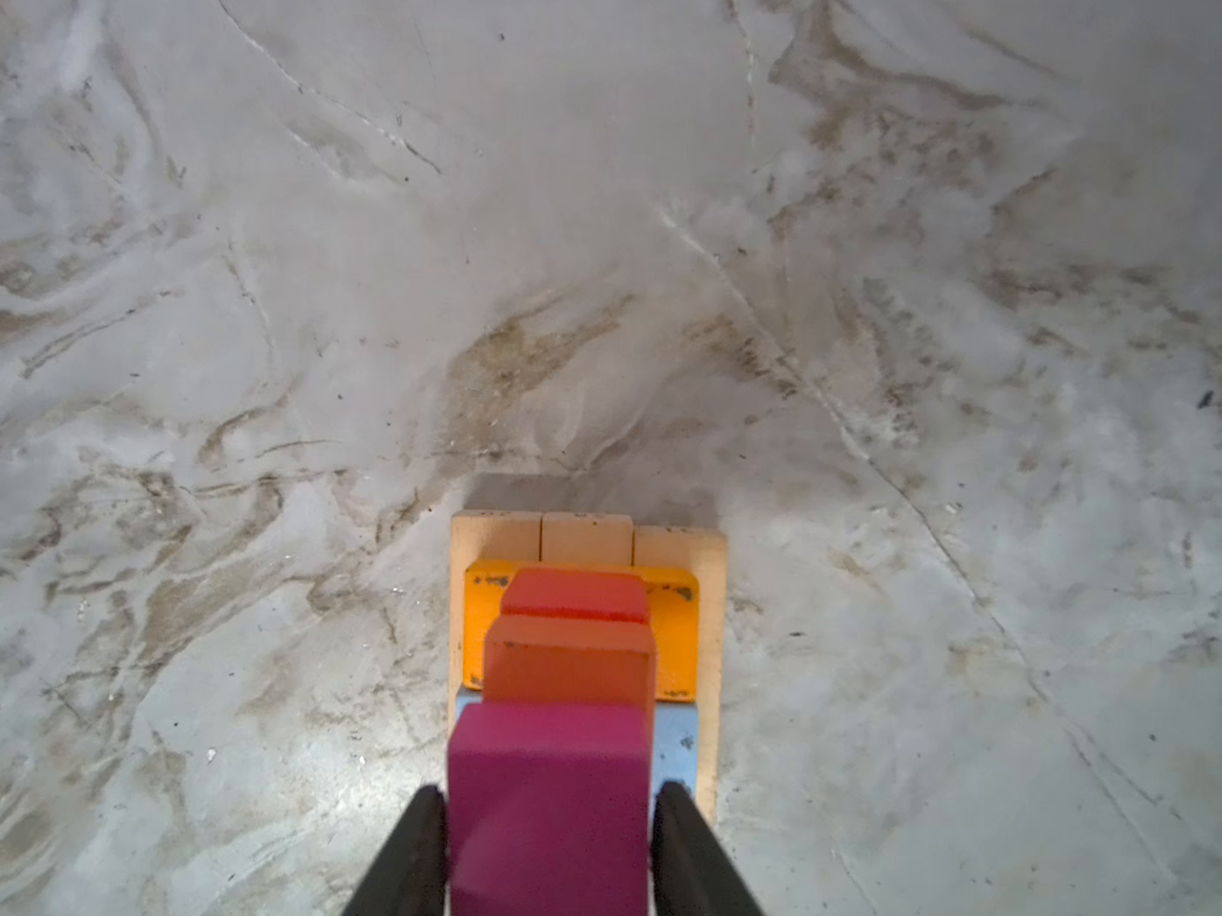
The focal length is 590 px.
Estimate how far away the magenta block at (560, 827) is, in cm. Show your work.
True size ≈ 2.9 cm
Edge pixels: (447, 825), (647, 829)
Size in the image = sqrt((647 - 447)^2 + (829 - 825)^2) = 200 px
Distance from the camera = focal length * true size / size in the image = 590 * 2.9 / 200 = 8.6 cm
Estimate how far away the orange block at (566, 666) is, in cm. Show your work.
True size ≈ 2.9 cm
Edge pixels: (484, 659), (656, 674)
Size in the image = sqrt((656 - 484)^2 + (674 - 659)^2) = 173 px
Distance from the camera = focal length * true size / size in the image = 590 * 2.9 / 173 = 9.9 cm
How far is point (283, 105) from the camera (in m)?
0.17
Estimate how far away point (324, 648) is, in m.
0.18
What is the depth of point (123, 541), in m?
0.18
